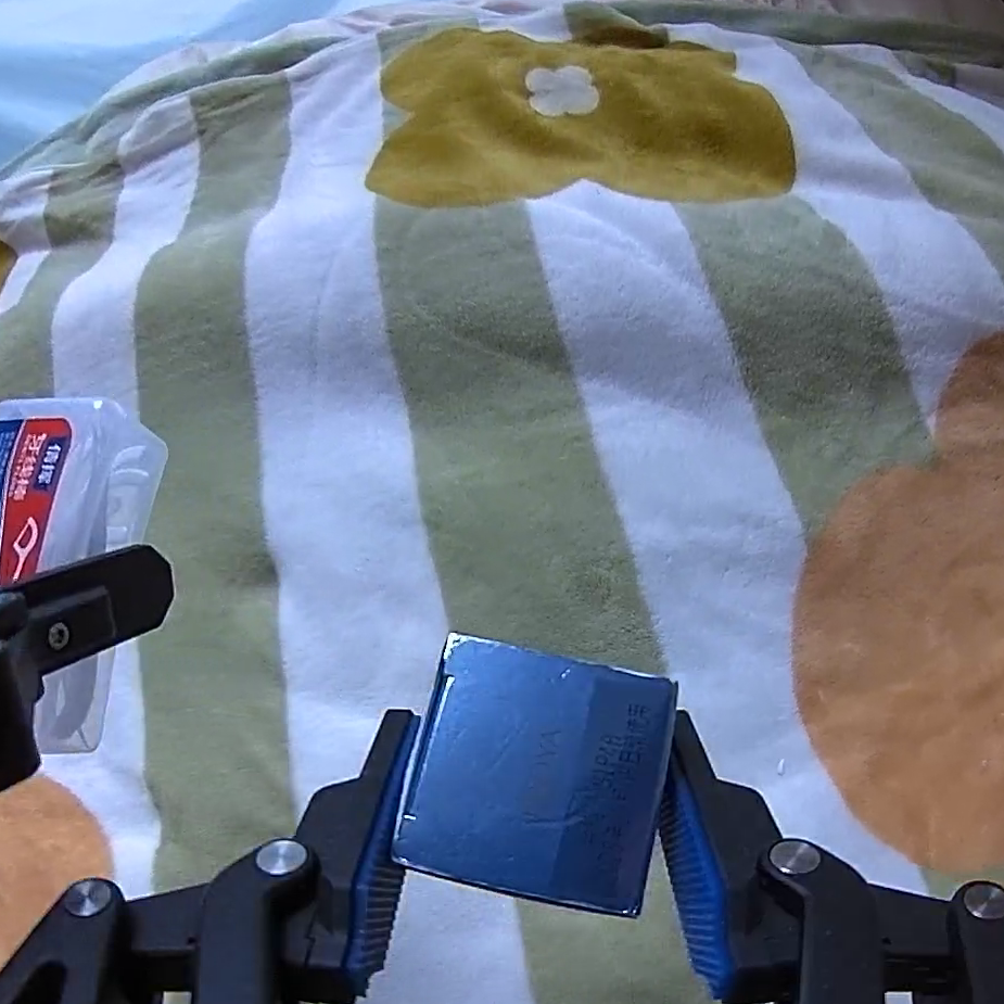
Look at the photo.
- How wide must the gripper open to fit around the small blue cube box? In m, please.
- Approx. 0.036 m.
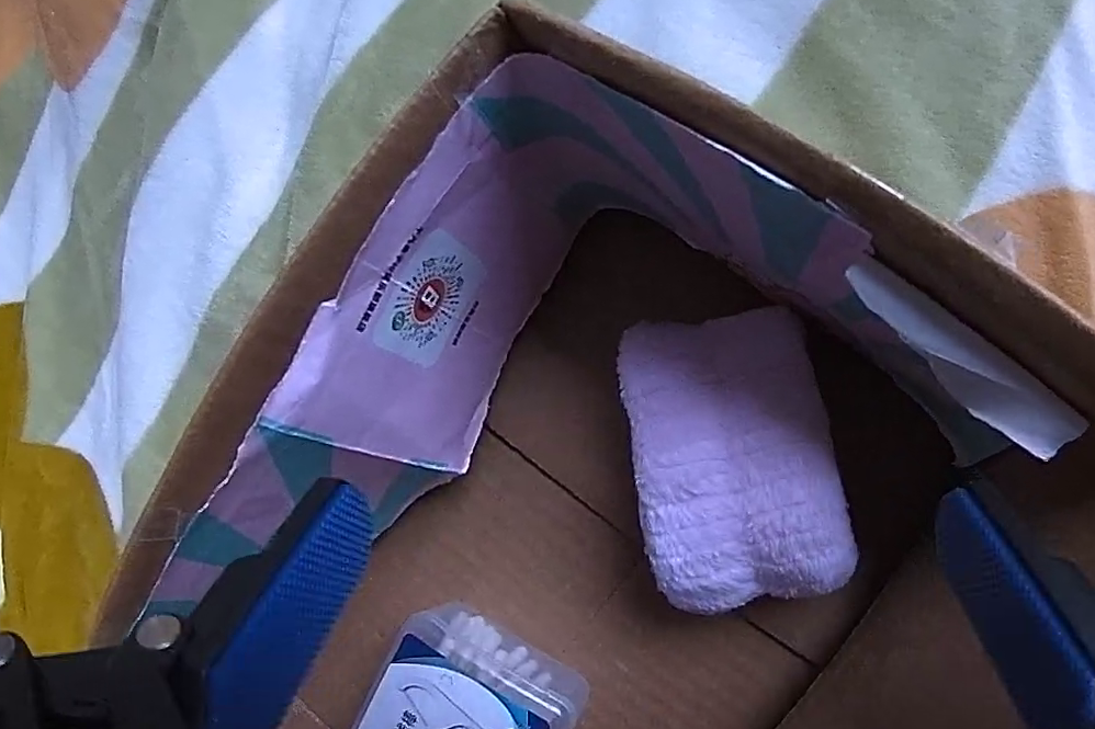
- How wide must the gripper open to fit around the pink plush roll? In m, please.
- Approx. 0.048 m.
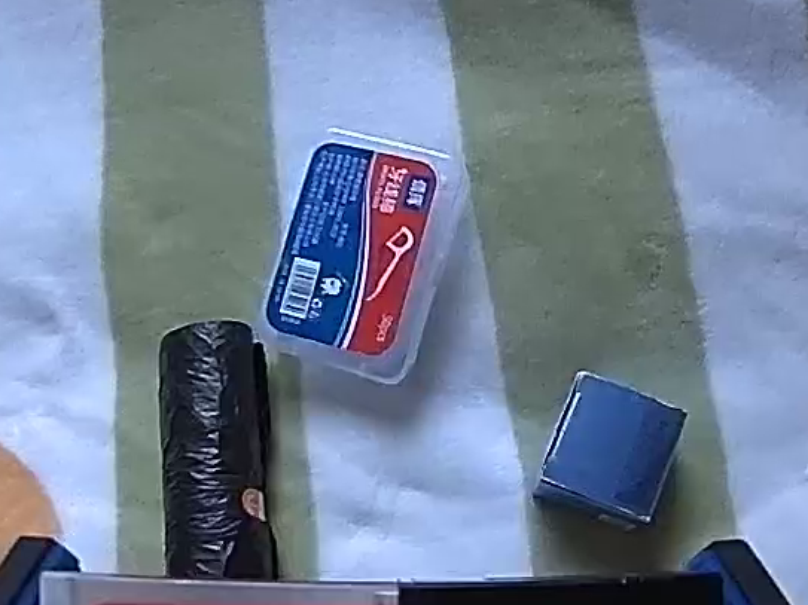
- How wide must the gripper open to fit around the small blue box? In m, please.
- Approx. 0.038 m.
